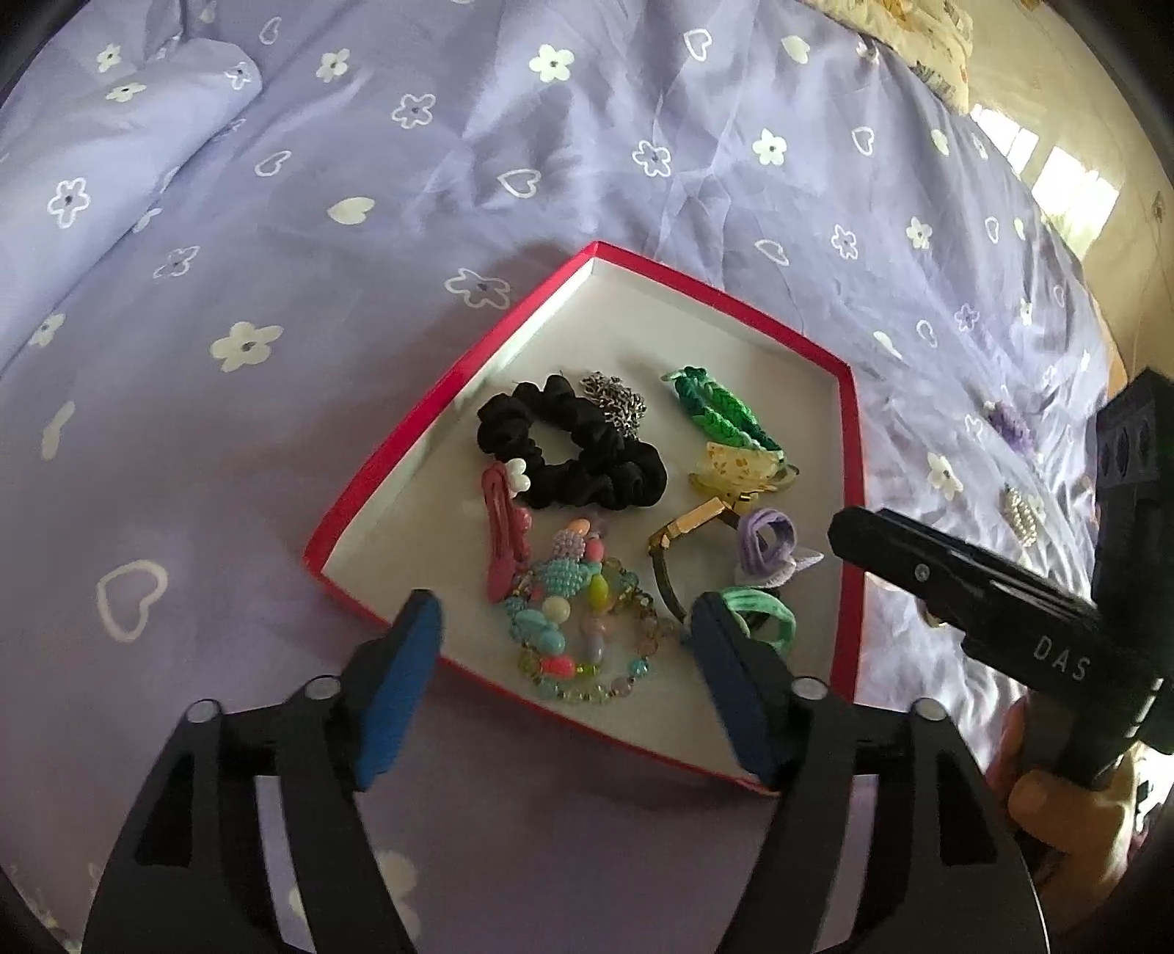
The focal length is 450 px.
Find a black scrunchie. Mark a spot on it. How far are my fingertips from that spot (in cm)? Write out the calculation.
Where the fingertips would meet: pixel (565, 601), depth ≈ 13.1 cm
Black scrunchie: pixel (617, 472), depth ≈ 18.8 cm
Ahead = object depth - fingertip depth = 18.8 - 13.1 = 5.7 cm
Right of the fingertips ≈ 2.1 cm
Down from the fingertips ≈ -3.9 cm
Total distance = √(ahead² + right² + down²) = √(5.7² + 2.1² + (-3.9)²) = 7.2 cm
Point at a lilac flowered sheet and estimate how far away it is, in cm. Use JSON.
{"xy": [417, 160], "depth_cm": 30.7}
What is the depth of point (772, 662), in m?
0.081
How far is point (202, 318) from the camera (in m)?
0.195
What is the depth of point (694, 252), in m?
0.342
